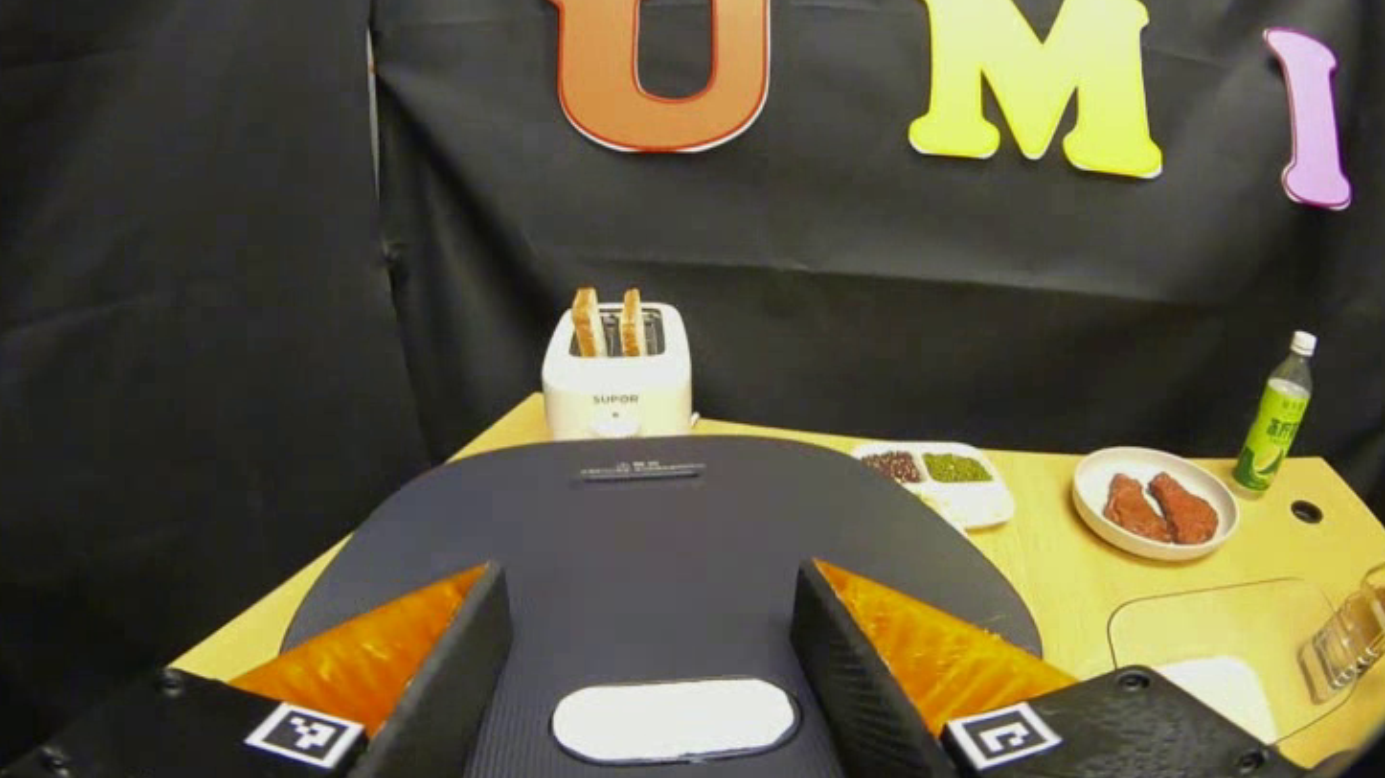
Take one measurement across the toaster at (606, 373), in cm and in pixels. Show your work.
Physical span ≈ 12.8 cm
Edges: (543, 380), (690, 364)
Span in the image = √((690 − 543)² + (380 − 364)²) = 148 px
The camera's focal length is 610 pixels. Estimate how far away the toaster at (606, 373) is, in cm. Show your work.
Depth = focal length × physical span / span in the image = 610 × 12.8 / 148 = 52.8 cm
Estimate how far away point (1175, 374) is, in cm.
65.2
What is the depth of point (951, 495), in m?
0.54
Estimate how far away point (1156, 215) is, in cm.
60.9
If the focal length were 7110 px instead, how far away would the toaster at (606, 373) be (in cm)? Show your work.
Depth = focal length × physical span / span in the image = 7110 × 12.8 / 148 = 614.9 cm
